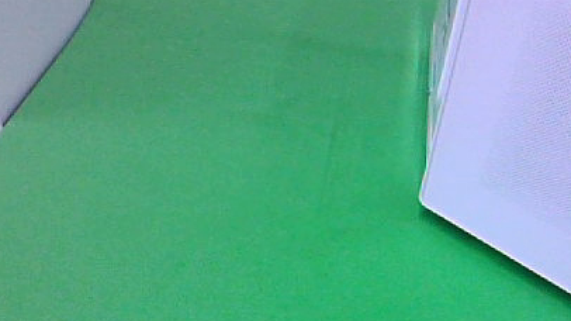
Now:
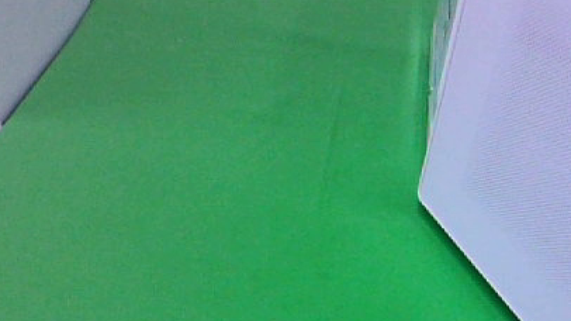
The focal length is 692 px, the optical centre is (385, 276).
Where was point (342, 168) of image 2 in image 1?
[341, 168]
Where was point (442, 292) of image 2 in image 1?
[441, 291]
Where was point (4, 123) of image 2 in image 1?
[5, 124]
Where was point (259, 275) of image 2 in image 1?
[258, 275]
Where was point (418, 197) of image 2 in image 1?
[417, 197]
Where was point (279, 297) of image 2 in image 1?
[278, 297]
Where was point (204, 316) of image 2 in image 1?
[203, 315]
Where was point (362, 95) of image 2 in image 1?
[361, 95]
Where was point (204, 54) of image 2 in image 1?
[203, 55]
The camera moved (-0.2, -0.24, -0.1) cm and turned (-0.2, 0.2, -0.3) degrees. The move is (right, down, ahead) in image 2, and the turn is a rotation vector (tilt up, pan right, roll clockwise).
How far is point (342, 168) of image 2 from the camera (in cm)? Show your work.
In image 1: (341, 168)
Lens distortion: small
With the camera's turn undone = (341, 168) rotated by (0.2, -0.2, 0.3) degrees = (339, 165)
Disparity in x = 339 − 342 = -3 px, too small to triangulate
Depth by eye ≈ 57.0 cm
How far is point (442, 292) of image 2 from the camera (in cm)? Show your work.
In image 1: (441, 291)
Lens distortion: small
With the camera's turn undone = (441, 291) rotated by (0.2, -0.2, 0.3) degrees = (438, 289)
Disparity in x = 438 − 442 = -4 px, too small to triangulate
Depth by eye ≈ 49.1 cm
